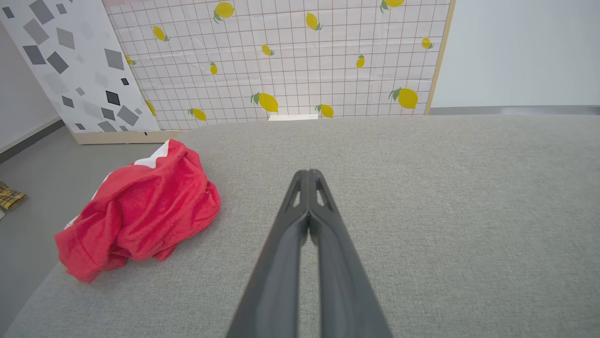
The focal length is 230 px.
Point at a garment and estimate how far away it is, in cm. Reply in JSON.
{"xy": [140, 211], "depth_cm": 23.1}
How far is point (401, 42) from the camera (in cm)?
80.8
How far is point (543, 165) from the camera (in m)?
0.308
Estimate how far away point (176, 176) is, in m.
0.268
